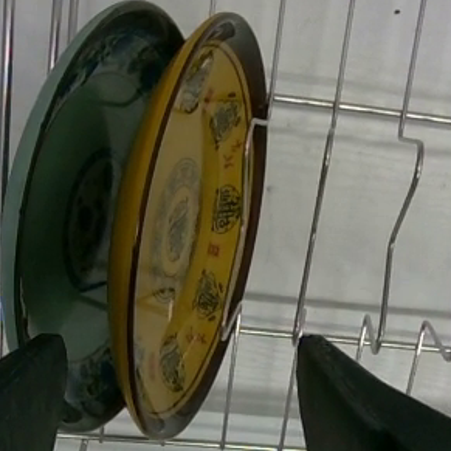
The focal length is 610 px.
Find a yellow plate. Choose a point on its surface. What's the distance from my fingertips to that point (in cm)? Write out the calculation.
Where the fingertips would meet: at (178, 346), depth ≈ 14.9 cm
Yellow plate: at (192, 179), depth ≈ 23.2 cm
Ahead = object depth - fingertip depth = 23.2 - 14.9 = 8.3 cm
Right of the fingertips ≈ 0.2 cm
Down from the fingertips ≈ -5.5 cm
Total distance = sqrt(ahead^2 + right^2 + down^2) = sqrt(8.3^2 + 0.2^2 + (-5.5)^2) = 10.0 cm
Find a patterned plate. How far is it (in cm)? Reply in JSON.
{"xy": [93, 99], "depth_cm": 18.1}
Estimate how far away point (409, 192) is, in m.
0.301
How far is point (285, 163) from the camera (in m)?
0.295
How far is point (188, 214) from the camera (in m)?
0.237
